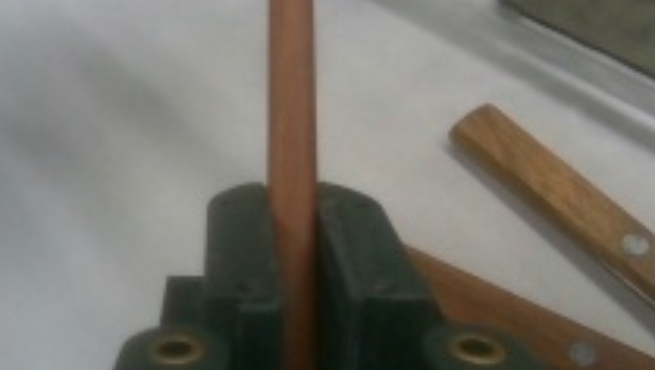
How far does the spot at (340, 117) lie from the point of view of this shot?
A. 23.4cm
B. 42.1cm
A
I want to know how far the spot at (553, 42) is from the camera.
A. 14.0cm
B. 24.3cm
B
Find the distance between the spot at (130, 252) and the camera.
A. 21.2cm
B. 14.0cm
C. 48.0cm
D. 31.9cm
A
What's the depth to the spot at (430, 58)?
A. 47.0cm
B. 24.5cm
B
